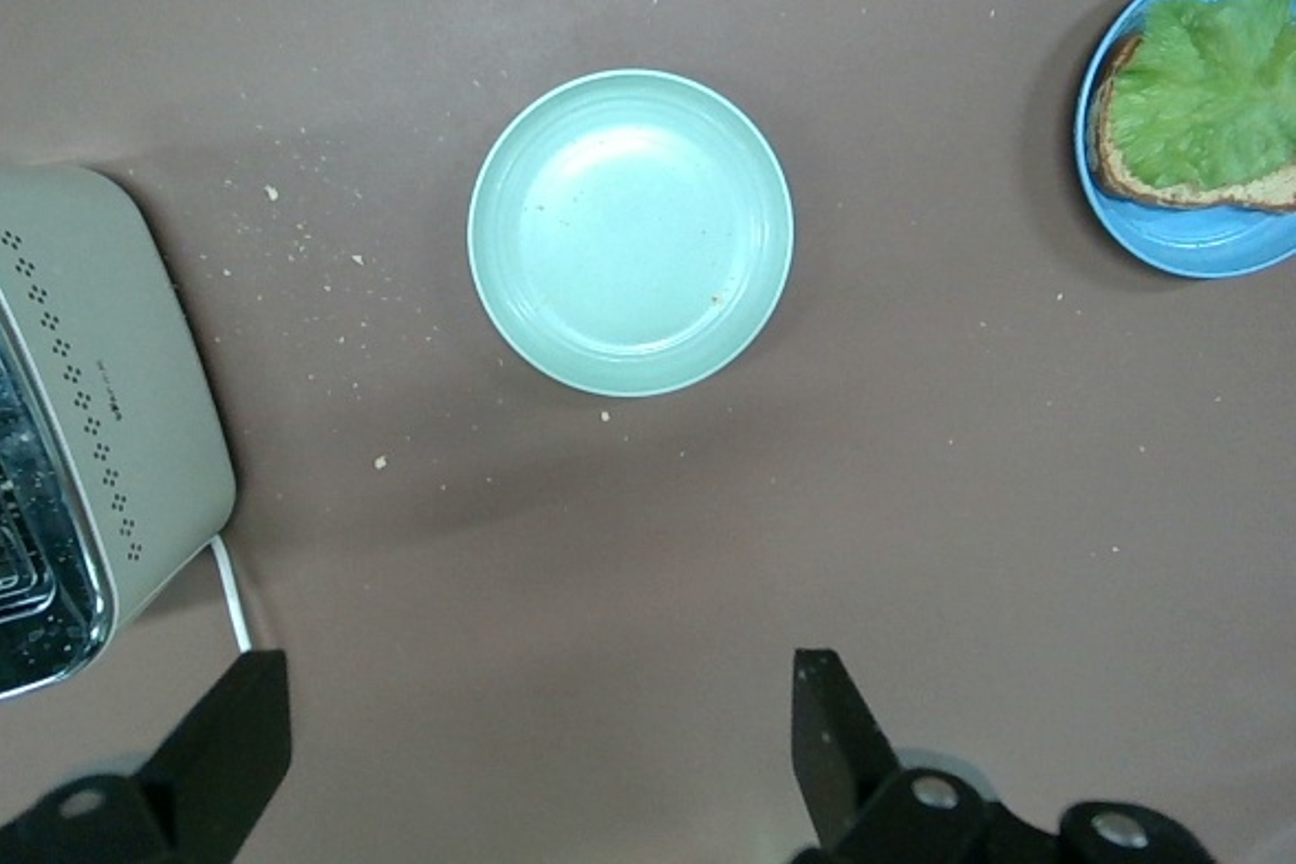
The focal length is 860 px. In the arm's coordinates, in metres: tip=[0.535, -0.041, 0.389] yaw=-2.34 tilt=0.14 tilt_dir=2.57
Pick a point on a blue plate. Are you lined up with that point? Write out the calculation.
Blue plate: at (631, 203)
Spot straight below the gripper: (564, 307)
Gap right in the picture ≈ 0.043 m
Gap up in the picture ≈ 0.064 m
Picture right, in the arm's axes = (cos(yaw), sin(yaw)) = (cos(-2.34), sin(-2.34)) = (-0.696, -0.718)
Picture up, in the arm's axes = (-sin(yaw), cos(yaw)) = (0.718, -0.696)
Move = gap right × picture right + gap up × picture up = 0.043 × (-0.696, -0.718) + 0.064 × (0.718, -0.696) = (0.016, -0.075) m
Goal = tip + move = (0.535, -0.041) + (0.016, -0.075) = (0.551, -0.116) m
Distance to move = √(0.016² + (-0.075)²) = 0.077 m
Lined up (within 0.02 m)? 0.077 ≥ 0.02, so no
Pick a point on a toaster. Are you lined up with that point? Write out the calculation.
Toaster: at (58, 472)
Spot straight below the gripper: (564, 307)
Gap right in the picture ≈ -0.223 m
Gap up in the picture ≈ -0.038 m
Picture right, in the arm's axes = (cos(yaw), sin(yaw)) = (cos(-2.34), sin(-2.34)) = (-0.696, -0.718)
Picture up, in the arm's axes = (-sin(yaw), cos(yaw)) = (0.718, -0.696)
Move = gap right × picture right + gap up × picture up = -0.223 × (-0.696, -0.718) + (-0.038) × (0.718, -0.696) = (0.128, 0.187) m
Goal = tip + move = (0.535, -0.041) + (0.128, 0.187) = (0.663, 0.146) m
Distance to move = √(0.128² + 0.187²) = 0.227 m
Lined up (within 0.02 m)? 0.227 ≥ 0.02, so no
